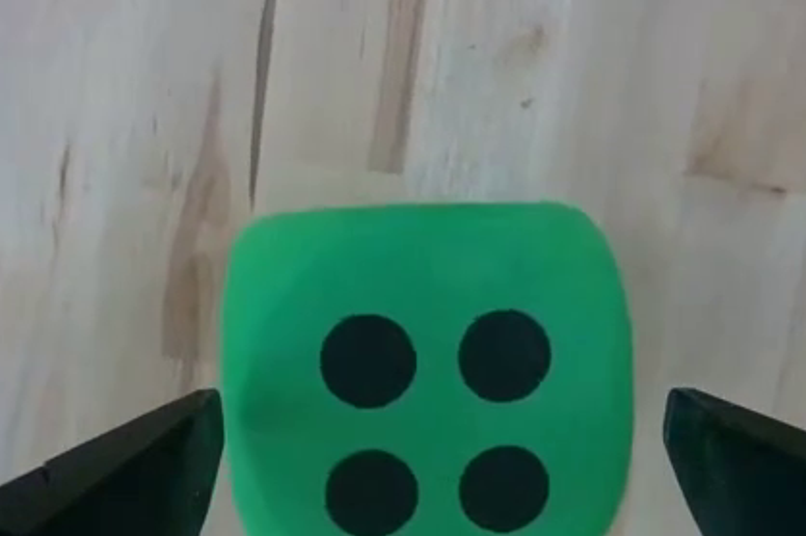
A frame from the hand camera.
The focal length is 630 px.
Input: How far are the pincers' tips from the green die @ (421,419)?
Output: around 0.6 cm
